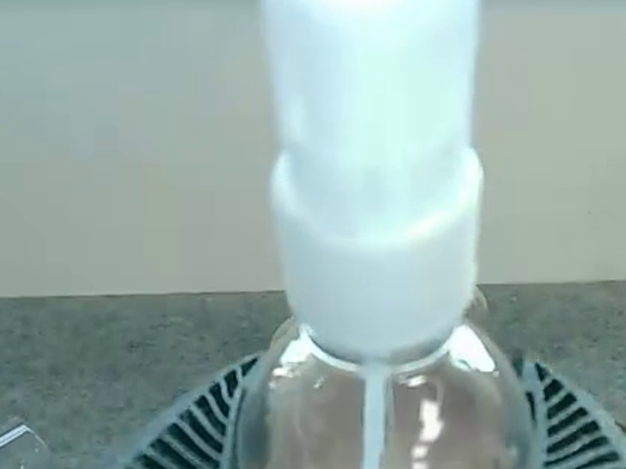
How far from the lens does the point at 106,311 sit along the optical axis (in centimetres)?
48.5

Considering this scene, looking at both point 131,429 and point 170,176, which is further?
point 170,176

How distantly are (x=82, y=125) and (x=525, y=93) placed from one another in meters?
0.29

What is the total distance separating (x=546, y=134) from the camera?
455 millimetres

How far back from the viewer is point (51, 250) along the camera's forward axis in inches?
19.53

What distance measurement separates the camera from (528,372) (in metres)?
0.11

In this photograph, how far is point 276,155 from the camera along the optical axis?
46.6 centimetres

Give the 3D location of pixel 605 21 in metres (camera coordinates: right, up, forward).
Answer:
(0.185, 0.135, 0.421)

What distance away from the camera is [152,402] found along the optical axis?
1.285 ft

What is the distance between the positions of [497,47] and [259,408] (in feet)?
1.23

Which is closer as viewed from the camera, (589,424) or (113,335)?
(589,424)

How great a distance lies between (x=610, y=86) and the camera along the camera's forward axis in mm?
439

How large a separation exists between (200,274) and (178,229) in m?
0.04

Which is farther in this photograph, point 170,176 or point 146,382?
point 170,176

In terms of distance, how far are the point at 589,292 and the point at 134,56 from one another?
354 millimetres

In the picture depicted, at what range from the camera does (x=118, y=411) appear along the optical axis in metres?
0.39

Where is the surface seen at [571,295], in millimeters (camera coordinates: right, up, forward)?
(187, -44, 483)
